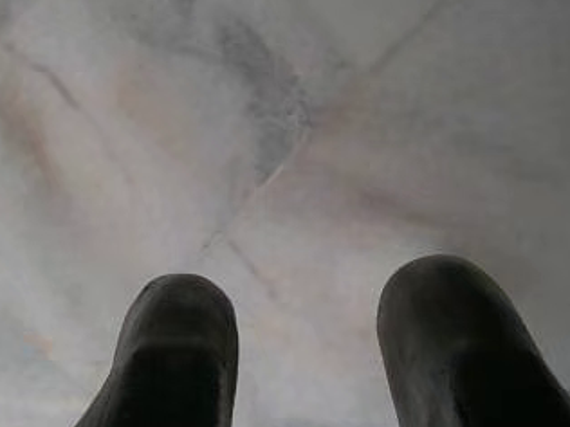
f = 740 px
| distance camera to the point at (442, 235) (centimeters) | 65 |
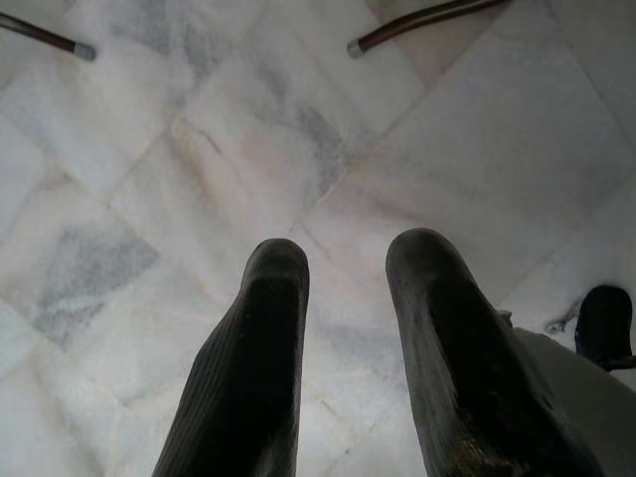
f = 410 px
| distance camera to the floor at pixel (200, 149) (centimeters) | 68 |
